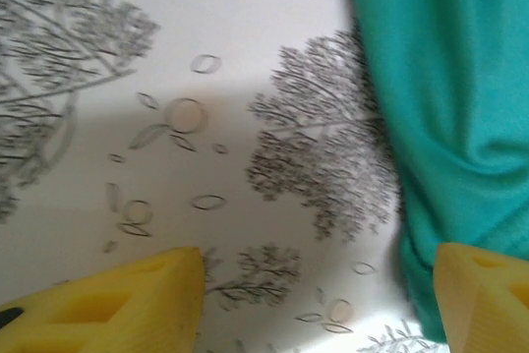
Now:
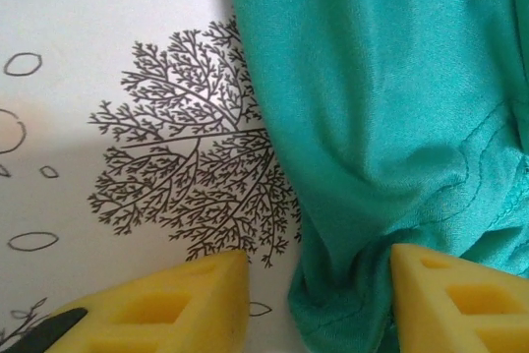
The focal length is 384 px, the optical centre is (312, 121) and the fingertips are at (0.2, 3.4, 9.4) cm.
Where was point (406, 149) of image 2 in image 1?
[495, 139]
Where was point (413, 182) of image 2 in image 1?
[500, 166]
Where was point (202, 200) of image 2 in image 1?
[326, 175]
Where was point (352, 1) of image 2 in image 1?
[459, 15]
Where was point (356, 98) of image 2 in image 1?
[459, 95]
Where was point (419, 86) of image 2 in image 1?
[505, 85]
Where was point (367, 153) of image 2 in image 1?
[466, 141]
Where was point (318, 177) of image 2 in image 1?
[425, 159]
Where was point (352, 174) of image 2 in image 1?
[454, 158]
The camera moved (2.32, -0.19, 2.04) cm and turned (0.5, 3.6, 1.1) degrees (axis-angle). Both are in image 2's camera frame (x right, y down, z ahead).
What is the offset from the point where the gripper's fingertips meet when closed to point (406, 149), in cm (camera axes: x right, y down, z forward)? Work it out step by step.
Same point in image 1: (495, 139)
Lens distortion: small
With the camera's turn undone = (495, 139) rotated by (-0.5, -3.6, -1.1) degrees = (467, 139)
Disparity in x = 467 - 406 = 61 px
Pixels from centre = 467 - 312 = 155 px
Depth = (focal length * move right - pixels from centre * move ahead) / disparity = (384 * 2.32 - 155 * 2.04) / 61 = (890.88 - 316.2) / 61 = 574.68 / 61 = 9.4 cm
Right of the camera = (x - centre x) * depth / focal length = (406 - 312) * 9.4 / 384 = 2.3 cm
Down from the camera = (y - centre y) * depth / focal length = (149 - 121) * 9.4 / 384 = 0.7 cm
From the fingertips = (right, down, depth) - fingertips = (2.3, 0.7, 9.4) - (0.2, 3.4, 9.4) = (2.1, -2.7, 0.0) cm
Between the fingers? no
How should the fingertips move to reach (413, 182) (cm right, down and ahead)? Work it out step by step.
Same point in image 1: (500, 166)
Lens distortion: small
With the camera's turn undone = (500, 166) rotated by (-0.5, -3.6, -1.1) degrees = (472, 165)
Disparity in x = 472 - 413 = 59 px
Pixels from centre = 472 - 312 = 160 px
Depth = (focal length * move right - pixels from centre * move ahead) / disparity = (384 * 2.32 - 160 * 2.04) / 59 = (890.88 - 326.4) / 59 = 564.48 / 59 = 9.6 cm
Right of the camera = (x - centre x) * depth / focal length = (413 - 312) * 9.6 / 384 = 2.5 cm
Down from the camera = (y - centre y) * depth / focal length = (182 - 121) * 9.6 / 384 = 1.5 cm
From the fingertips = (right, down, depth) - fingertips = (2.5, 1.5, 9.6) - (0.2, 3.4, 9.4) = (2.3, -1.9, 0.2) cm
Between the fingers? maybe
